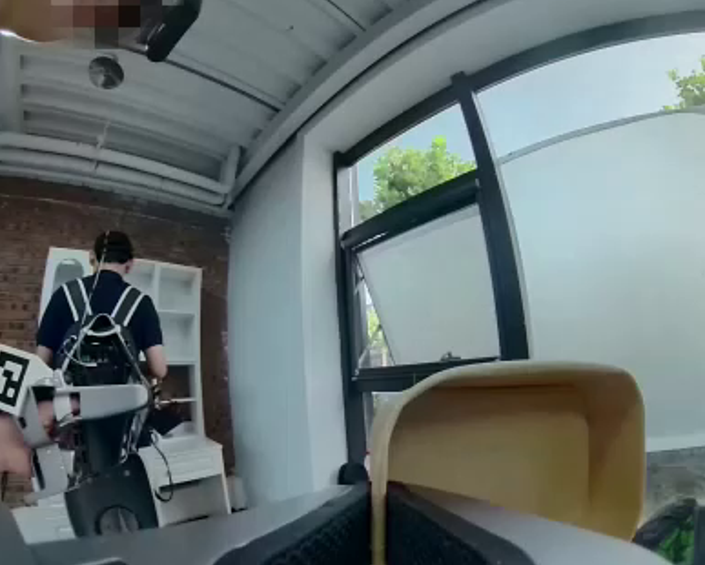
Question: In this picture, how far from the camera is the surface at (288,367)?
Answer: Measured from the camera, the surface at (288,367) is 1.42 m away.

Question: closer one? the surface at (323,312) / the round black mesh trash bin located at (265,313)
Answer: I'd need a view that shows the round black mesh trash bin, and this one doesn't.

Question: Give the pixel coordinates of the tan container.
Answer: (520,445)

